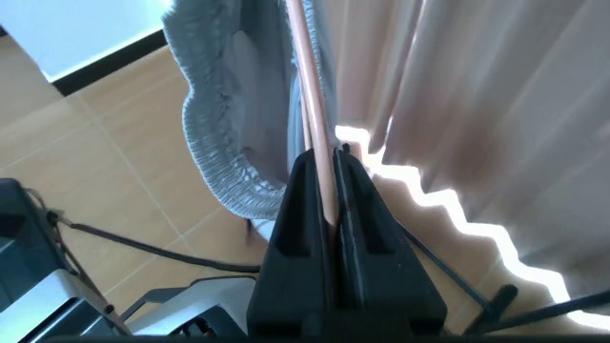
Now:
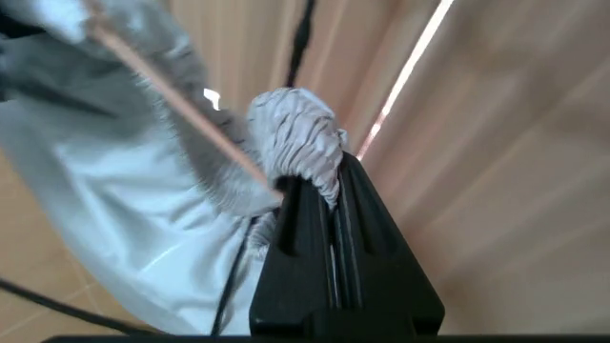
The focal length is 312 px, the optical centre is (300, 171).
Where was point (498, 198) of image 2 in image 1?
[565, 80]
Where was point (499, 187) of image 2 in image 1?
[565, 65]
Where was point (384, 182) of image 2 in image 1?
[435, 96]
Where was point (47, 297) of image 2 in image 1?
[153, 246]
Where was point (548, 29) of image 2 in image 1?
out of view
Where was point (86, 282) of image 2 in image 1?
[180, 232]
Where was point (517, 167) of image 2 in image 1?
[583, 33]
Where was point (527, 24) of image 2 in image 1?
out of view
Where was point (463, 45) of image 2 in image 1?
out of view
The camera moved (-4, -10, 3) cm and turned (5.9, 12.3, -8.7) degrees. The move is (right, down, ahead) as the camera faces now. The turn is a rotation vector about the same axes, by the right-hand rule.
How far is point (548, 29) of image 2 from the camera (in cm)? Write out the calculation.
In image 1: out of view, so can't triangulate
Depth: about 44.7 cm
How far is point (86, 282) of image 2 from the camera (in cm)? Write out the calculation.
In image 1: (180, 232)
Lens distortion: small
Corrected for the turn = (180, 232) rotated by (-5.9, -12.3, 8.7) degrees = (78, 248)
Disparity in y = 248 - 282 = -34 px
Pixels from centre = 248 - 171 = 77 px
Depth = (focal length * move down - pixels from centre * move ahead) / disparity = (312 * (-10) - 77 * 3) / (-34) = (-3120 - 231) / (-34) = -3351 / (-34) = 98.6 cm
